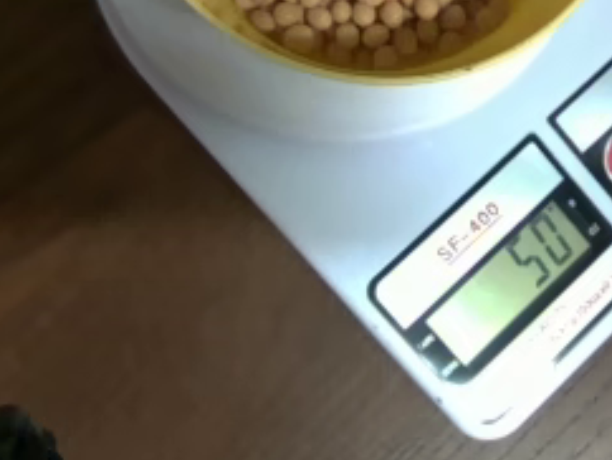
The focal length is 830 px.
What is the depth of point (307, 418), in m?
0.250
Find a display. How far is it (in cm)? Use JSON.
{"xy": [547, 248], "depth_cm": 24.3}
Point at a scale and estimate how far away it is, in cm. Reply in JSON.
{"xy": [496, 218], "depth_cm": 24.1}
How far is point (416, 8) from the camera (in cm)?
21.3
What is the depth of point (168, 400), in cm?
24.6
